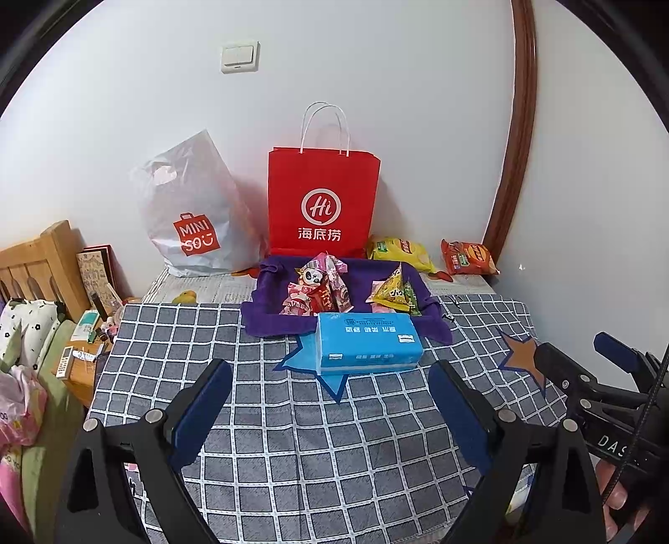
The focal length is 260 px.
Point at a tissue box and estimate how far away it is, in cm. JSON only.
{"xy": [368, 343], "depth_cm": 35.9}
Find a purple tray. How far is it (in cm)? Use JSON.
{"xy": [268, 322], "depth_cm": 40.7}
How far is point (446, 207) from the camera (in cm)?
67.9
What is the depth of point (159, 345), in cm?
36.9
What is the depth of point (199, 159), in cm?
37.4
